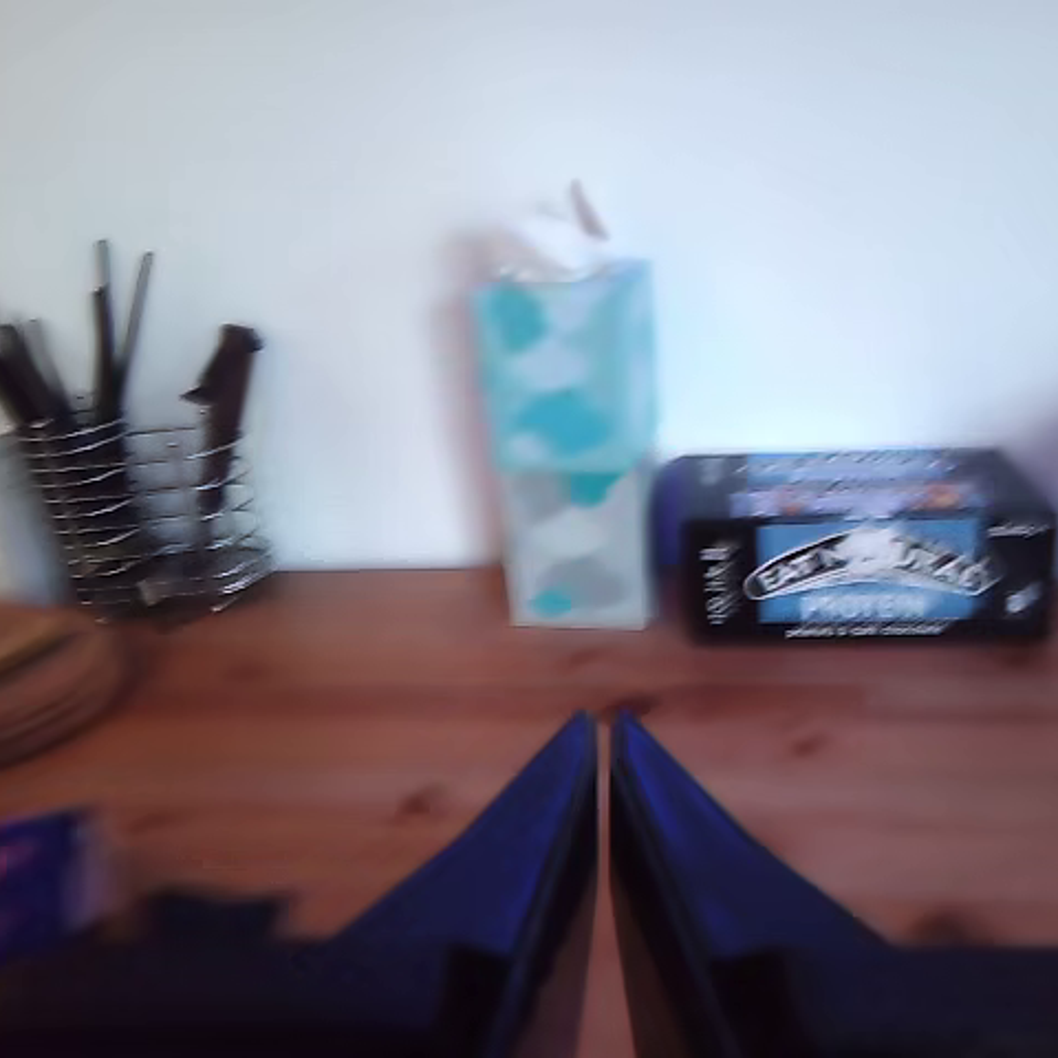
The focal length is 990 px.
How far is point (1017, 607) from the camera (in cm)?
63.9
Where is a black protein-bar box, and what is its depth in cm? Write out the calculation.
Pixel: (902, 541)
Edges: (682, 546), (1055, 543)
Span in pixels = √((1055 − 682)² + (546 − 543)²) = 373 px
Real span ≈ 22.9 cm
Distance = focal length × real span / span in pixels = 990 × 22.9 / 373 = 60.8 cm
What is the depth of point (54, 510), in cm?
75.0
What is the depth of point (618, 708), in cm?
61.1
